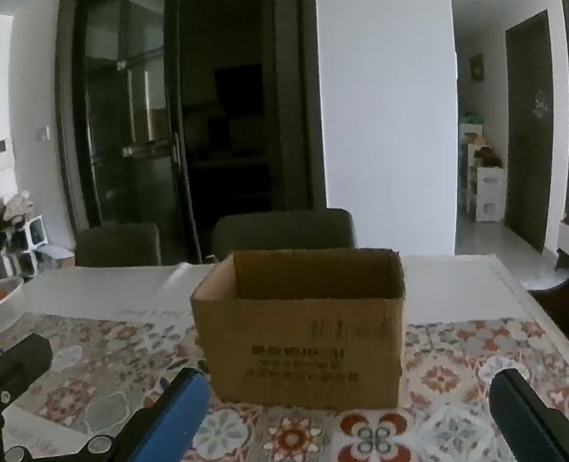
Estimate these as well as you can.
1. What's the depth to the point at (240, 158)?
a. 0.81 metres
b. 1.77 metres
b.
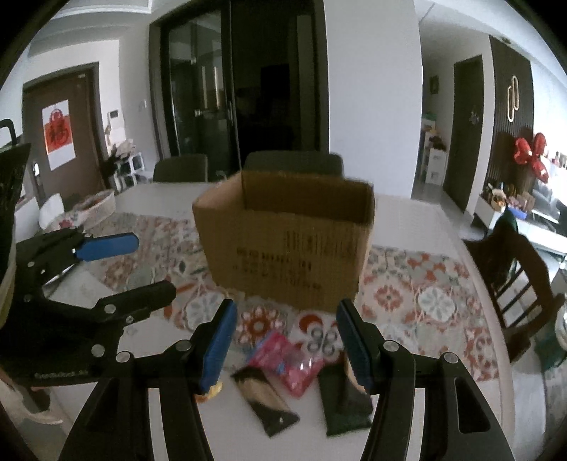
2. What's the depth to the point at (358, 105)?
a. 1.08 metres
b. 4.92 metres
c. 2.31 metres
a.
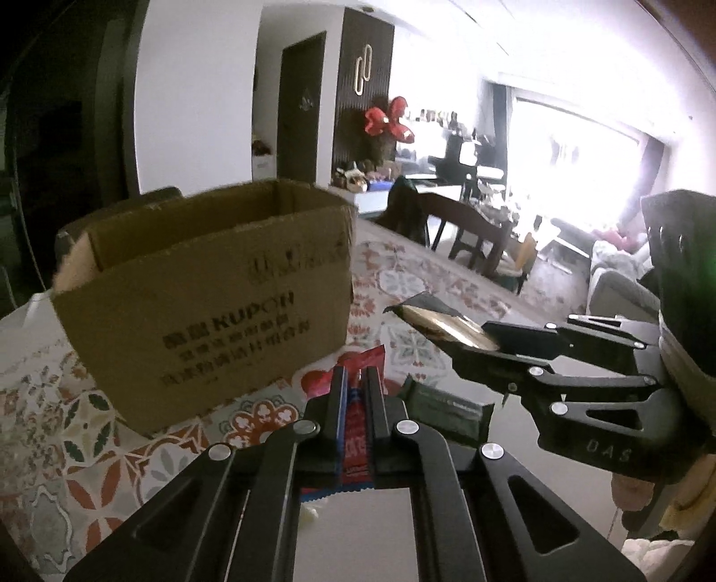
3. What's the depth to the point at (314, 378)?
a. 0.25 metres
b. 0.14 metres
a.
